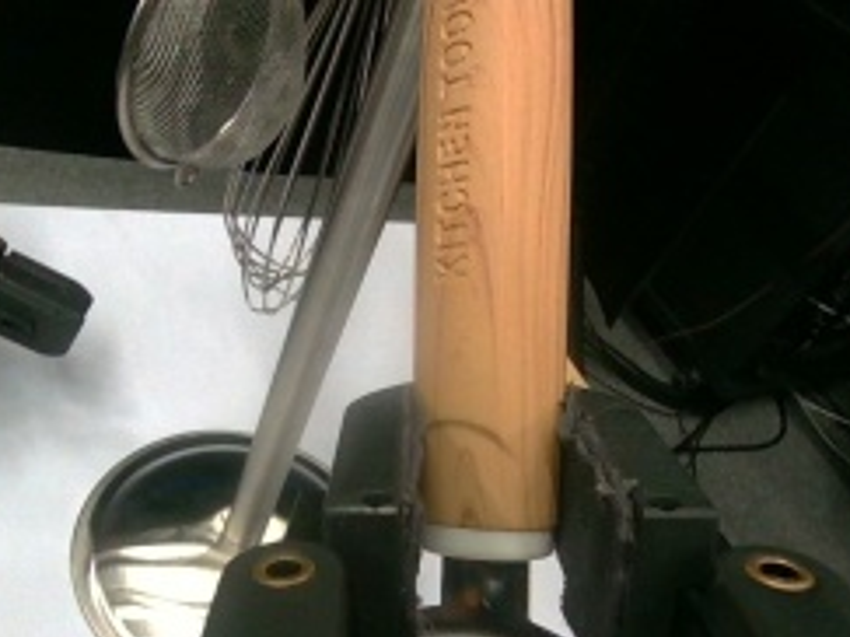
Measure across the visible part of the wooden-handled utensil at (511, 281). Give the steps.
Actual size ~ 2.0 cm
Edge pixels: (418, 281), (568, 281)
Size in the image = 568 - 418 = 150 px
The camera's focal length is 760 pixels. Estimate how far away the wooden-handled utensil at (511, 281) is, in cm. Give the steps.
Depth = focal length * actual size / size in the image = 760 * 2.0 / 150 = 10.1 cm
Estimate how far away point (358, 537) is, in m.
0.075
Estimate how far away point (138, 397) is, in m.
0.412
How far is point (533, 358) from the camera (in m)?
0.099
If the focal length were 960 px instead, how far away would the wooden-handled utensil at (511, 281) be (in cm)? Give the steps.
Depth = focal length * actual size / size in the image = 960 * 2.0 / 150 = 12.8 cm
